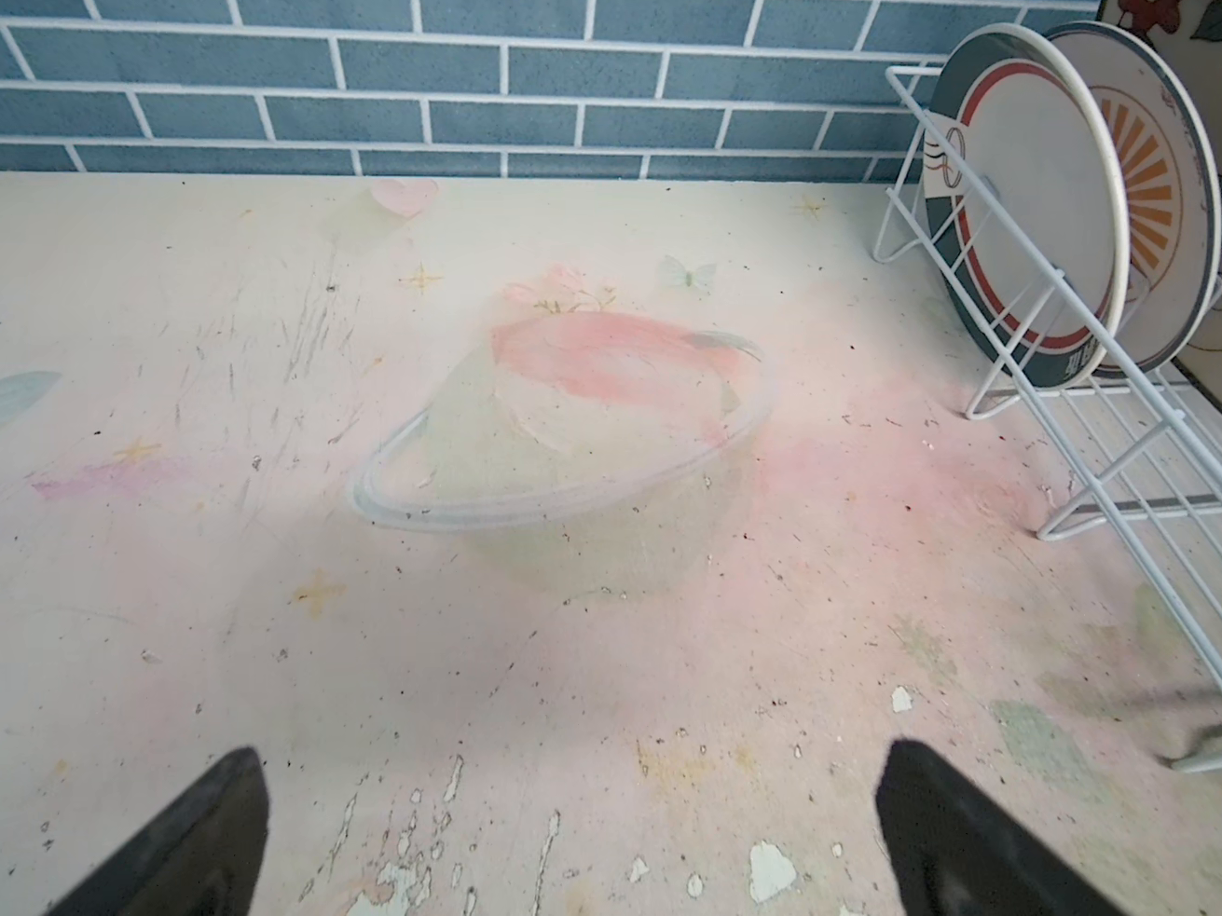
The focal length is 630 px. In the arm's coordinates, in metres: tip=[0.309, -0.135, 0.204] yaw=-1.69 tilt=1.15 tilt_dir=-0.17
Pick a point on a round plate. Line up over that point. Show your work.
Round plate: at (1145, 102)
Where the gripper would land: (520, 869)
Offset right in the image ≈ 0.275 m
Offset up in the image ≈ 0.267 m
Image right, in the arm's axes = (cos(yaw), sin(yaw)) = (cos(-1.69), sin(-1.69)) = (-0.119, -0.993)
Image up, in the arm's axes = (-sin(yaw), cos(yaw)) = (0.993, -0.119)
Move = offset right × image right + offset up × image up = 0.275 × (-0.119, -0.993) + 0.267 × (0.993, -0.119) = (0.232, -0.305) m
New position = tip + move = (0.309, -0.135) + (0.232, -0.305) = (0.541, -0.440) m
Distance to move = √(0.232² + (-0.305)²) = 0.383 m
Already lined up (within 0.02 m)? 0.383 ≥ 0.02, so no
